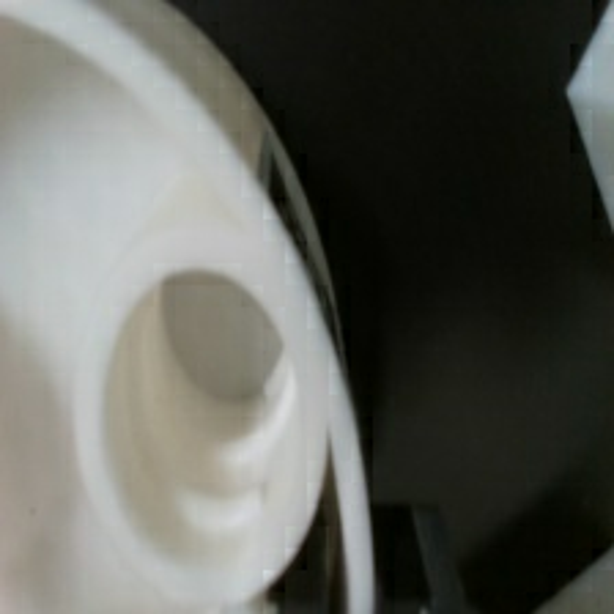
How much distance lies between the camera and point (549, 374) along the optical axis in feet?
0.31

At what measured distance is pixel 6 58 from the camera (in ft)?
0.21

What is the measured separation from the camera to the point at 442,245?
86mm

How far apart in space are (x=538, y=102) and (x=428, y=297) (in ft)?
0.09

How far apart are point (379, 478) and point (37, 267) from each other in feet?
0.23

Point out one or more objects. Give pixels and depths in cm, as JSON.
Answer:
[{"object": "black table", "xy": [467, 248], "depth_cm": 8.7}]

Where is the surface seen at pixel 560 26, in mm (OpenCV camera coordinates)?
(45, -28, 79)

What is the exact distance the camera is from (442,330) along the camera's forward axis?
0.296ft

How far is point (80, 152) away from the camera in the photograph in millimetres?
69

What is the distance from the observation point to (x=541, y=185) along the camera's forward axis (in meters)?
0.09

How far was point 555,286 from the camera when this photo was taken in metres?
0.09

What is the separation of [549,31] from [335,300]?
0.157ft

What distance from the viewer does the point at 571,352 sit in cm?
9.4

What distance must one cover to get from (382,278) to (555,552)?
0.06m

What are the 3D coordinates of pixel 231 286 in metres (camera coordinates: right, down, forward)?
(-0.015, -0.002, 0.083)
